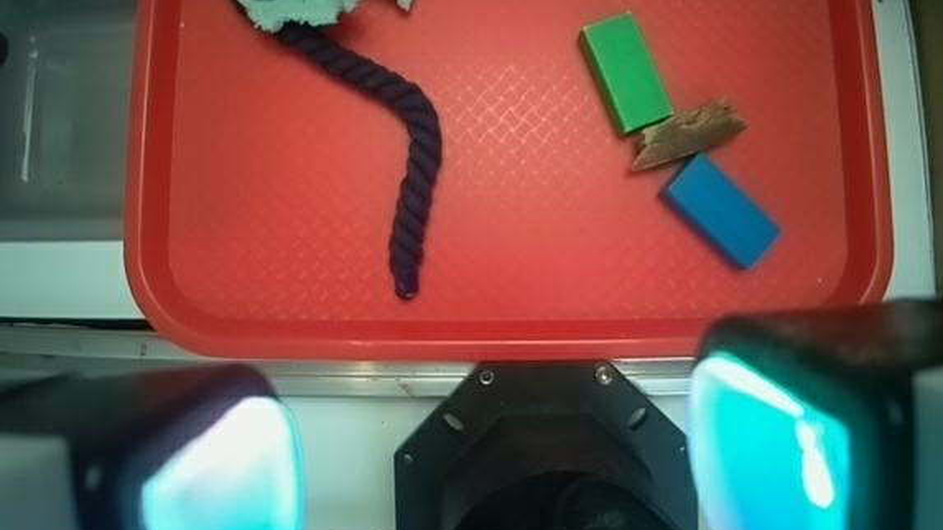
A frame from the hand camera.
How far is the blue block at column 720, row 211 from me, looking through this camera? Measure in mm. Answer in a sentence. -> The camera is separated from the blue block at column 720, row 211 by 283 millimeters.
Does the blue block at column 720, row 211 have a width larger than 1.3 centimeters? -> yep
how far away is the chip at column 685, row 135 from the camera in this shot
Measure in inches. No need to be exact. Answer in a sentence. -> The camera sees the chip at column 685, row 135 at a depth of 11 inches.
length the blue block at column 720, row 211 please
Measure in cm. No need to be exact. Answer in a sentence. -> Measured end to end, the blue block at column 720, row 211 is approximately 6 centimeters.
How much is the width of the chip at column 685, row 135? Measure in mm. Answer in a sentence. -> The estimated width of the chip at column 685, row 135 is 24 millimeters.
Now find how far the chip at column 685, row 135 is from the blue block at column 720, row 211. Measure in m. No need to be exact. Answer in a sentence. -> The vector from the blue block at column 720, row 211 to the chip at column 685, row 135 has a length of 0.04 meters.
